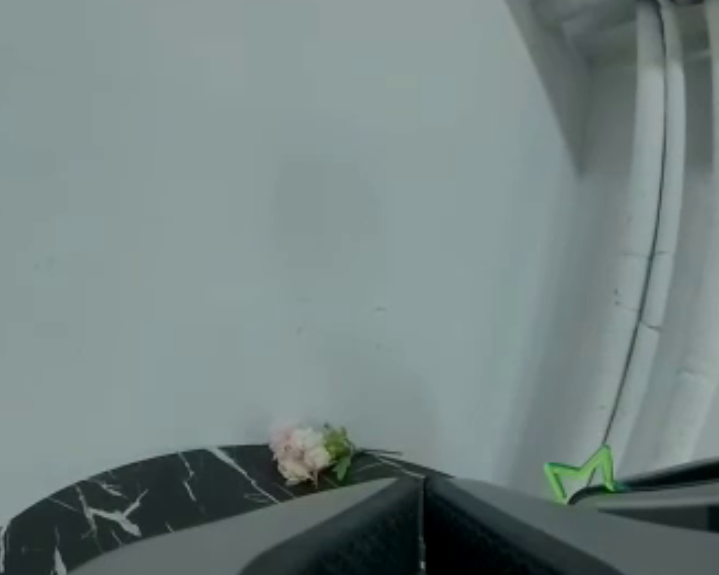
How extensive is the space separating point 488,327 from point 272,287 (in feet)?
1.883

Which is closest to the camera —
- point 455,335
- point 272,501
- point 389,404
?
point 272,501

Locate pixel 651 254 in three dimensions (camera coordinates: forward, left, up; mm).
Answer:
(567, -636, 88)

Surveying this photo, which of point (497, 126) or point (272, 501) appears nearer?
point (272, 501)

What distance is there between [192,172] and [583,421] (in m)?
0.954

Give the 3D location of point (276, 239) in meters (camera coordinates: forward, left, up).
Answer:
(0.613, 0.150, 0.088)

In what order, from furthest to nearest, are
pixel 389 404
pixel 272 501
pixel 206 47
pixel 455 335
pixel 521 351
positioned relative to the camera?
1. pixel 521 351
2. pixel 455 335
3. pixel 389 404
4. pixel 206 47
5. pixel 272 501

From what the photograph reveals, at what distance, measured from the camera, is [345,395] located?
0.694 metres

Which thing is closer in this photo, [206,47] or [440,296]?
[206,47]

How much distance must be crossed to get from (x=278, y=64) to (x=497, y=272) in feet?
2.307

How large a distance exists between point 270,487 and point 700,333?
854 millimetres

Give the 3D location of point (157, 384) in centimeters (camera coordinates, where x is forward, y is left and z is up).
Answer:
(54.5, 35.8, -16.2)

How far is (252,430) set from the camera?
24.39 inches

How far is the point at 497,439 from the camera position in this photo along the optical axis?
0.933 metres

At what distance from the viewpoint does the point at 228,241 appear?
1.899 feet

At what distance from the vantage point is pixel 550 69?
2.870 ft

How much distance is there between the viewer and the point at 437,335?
2.575 ft

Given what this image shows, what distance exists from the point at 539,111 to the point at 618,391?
32.75 inches

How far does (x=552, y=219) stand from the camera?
3.084 ft

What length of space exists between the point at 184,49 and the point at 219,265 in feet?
1.265

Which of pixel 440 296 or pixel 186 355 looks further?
pixel 440 296

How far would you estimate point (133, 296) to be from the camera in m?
0.522

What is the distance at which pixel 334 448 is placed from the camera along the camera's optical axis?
0.568m
